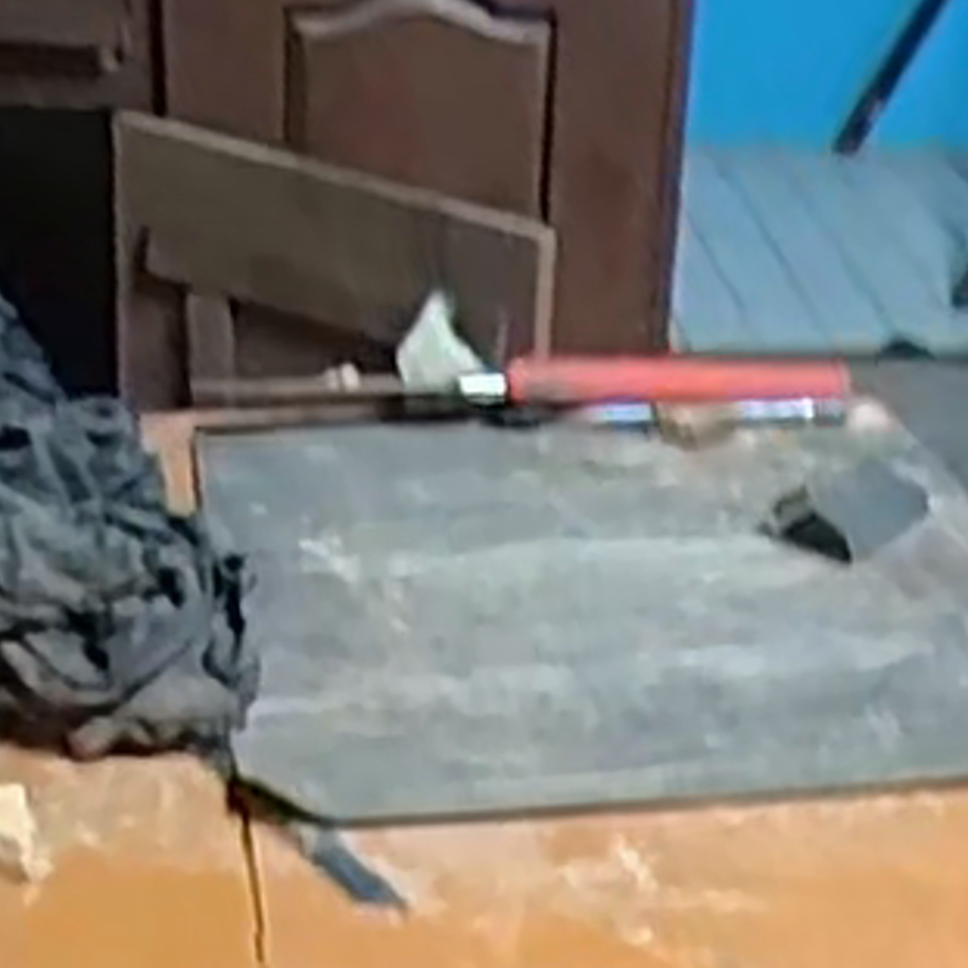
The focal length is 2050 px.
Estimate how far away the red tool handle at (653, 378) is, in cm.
70.1
